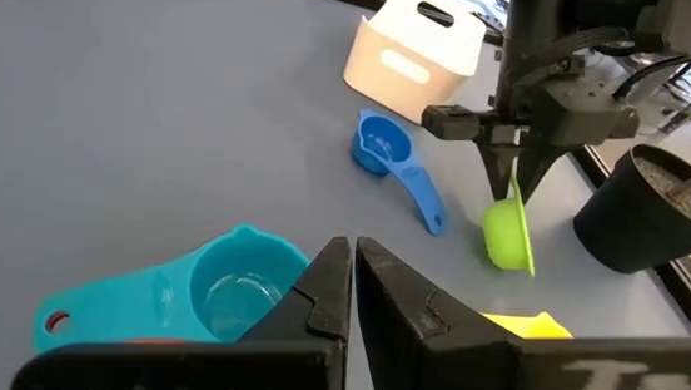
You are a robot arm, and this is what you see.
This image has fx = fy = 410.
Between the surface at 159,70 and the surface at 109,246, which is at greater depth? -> the surface at 159,70
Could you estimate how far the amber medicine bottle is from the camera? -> I can't spot any amber medicine bottle.
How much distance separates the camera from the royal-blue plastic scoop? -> around 414mm
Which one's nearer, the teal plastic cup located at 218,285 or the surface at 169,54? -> the teal plastic cup located at 218,285
